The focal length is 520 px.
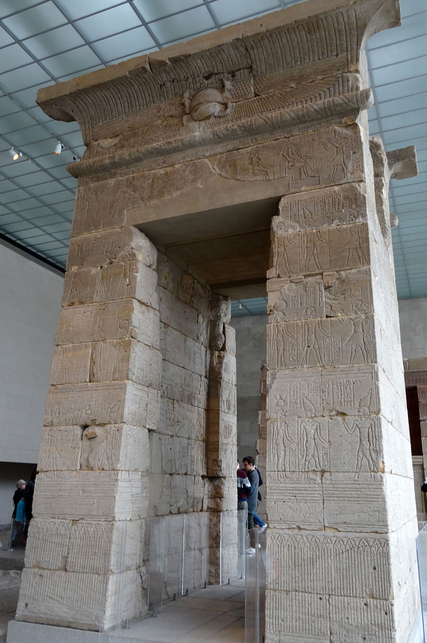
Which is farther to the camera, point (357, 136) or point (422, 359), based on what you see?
point (422, 359)

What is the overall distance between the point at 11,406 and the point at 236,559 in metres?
7.85

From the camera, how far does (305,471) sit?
390 cm

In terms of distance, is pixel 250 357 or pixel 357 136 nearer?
pixel 357 136

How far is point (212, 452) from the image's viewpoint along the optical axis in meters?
6.37

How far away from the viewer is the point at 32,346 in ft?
43.5

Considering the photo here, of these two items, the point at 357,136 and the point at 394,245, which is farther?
the point at 394,245

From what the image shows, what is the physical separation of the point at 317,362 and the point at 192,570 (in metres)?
3.05

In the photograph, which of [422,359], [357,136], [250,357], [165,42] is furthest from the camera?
[250,357]

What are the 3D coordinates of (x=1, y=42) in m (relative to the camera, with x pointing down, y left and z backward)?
(-4.14, 3.15, -7.70)

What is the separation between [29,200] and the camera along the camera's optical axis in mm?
11992

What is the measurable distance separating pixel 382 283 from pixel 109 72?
11.5ft

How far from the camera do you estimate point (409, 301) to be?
18.0 m

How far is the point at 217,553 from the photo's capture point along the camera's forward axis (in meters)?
6.03

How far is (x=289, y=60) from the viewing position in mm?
4961

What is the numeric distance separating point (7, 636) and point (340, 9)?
600 centimetres

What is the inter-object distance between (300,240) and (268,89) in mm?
1673

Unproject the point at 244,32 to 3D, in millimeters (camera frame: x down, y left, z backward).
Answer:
(-2691, -288, -4840)

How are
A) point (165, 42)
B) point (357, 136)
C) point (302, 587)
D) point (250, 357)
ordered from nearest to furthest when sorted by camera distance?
point (302, 587)
point (357, 136)
point (165, 42)
point (250, 357)

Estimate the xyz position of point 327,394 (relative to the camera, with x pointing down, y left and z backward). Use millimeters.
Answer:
(559, -876, -3996)

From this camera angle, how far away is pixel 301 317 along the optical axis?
4.29m

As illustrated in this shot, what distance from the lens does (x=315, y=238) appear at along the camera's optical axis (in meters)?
4.47

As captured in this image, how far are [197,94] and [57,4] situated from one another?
3339 mm
